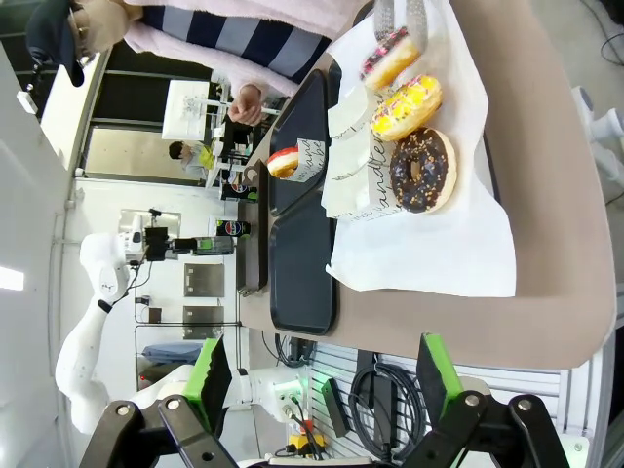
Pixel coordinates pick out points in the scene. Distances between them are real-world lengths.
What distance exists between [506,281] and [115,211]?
4.207m

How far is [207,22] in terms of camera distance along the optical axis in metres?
0.697

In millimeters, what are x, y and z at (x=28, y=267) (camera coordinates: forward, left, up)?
(2544, 2710, -247)

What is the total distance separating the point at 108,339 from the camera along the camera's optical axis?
3.428m

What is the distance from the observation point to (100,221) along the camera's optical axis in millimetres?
3549

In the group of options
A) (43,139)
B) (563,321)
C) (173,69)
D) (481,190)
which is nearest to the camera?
(563,321)

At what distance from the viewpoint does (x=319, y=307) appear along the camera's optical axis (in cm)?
62.5

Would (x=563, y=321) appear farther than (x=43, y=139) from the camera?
No

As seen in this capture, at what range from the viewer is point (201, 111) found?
2.783 m

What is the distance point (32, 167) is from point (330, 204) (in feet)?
11.241

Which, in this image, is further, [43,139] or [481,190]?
[43,139]

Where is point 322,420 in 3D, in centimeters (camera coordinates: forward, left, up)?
(90.7, -1.5, -50.3)

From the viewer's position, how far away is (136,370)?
11.520ft

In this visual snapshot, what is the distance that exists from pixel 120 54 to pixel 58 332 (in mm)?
3489

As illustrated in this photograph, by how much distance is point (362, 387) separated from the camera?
723 mm

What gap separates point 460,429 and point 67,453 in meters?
4.494

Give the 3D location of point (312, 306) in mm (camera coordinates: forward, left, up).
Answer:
(648, 8, -121)

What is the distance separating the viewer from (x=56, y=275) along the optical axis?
3110 mm

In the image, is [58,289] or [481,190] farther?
[58,289]

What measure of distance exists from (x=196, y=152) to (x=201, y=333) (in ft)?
6.726

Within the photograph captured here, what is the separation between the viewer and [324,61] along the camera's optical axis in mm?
669

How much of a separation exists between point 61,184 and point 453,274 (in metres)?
4.180

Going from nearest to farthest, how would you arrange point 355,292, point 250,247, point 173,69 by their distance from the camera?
point 355,292 → point 250,247 → point 173,69
